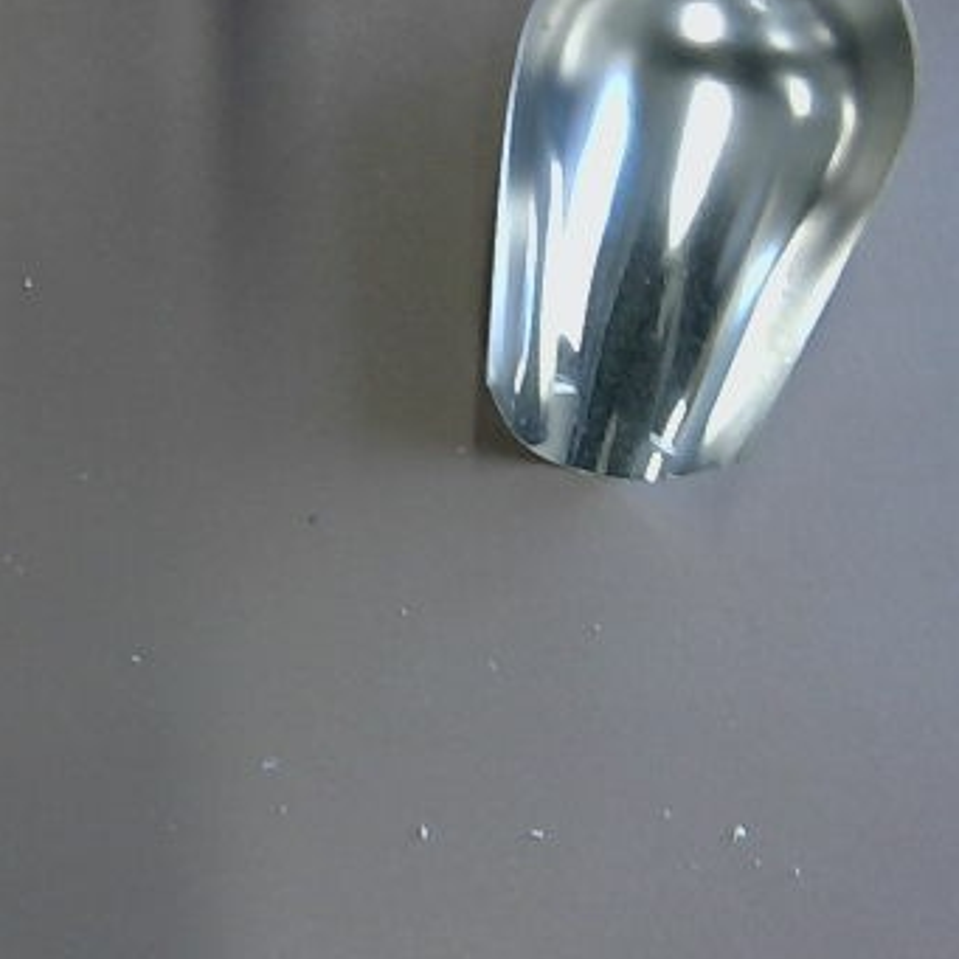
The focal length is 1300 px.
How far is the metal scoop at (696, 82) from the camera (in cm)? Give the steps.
Actual span ≈ 9.5 cm
Opposite edges: (517, 55), (906, 114)
Apparent span = √((906 − 517)² + (114 − 55)²) = 393 px
Depth = focal length × actual span / apparent span = 1300 × 9.5 / 393 = 31.4 cm
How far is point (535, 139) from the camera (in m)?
0.316
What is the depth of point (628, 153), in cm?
32.4
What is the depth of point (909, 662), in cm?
33.7
